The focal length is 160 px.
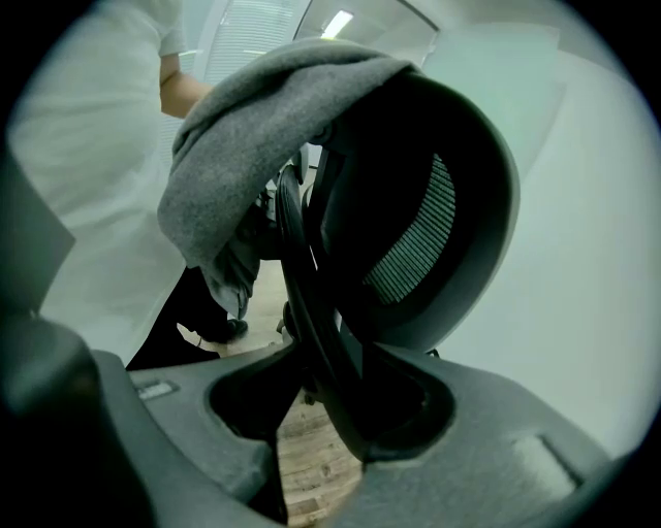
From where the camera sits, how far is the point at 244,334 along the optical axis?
1.03 meters
